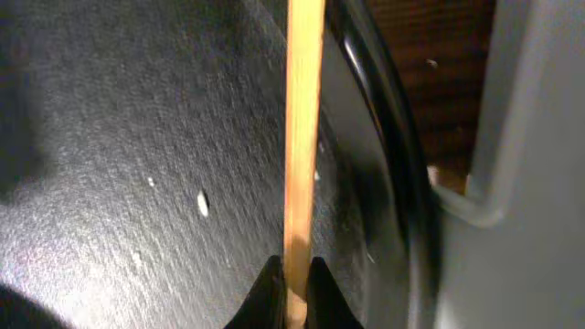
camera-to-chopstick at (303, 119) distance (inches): 2.8
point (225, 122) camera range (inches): 3.5
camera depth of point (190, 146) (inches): 3.6
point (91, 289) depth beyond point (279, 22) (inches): 0.8
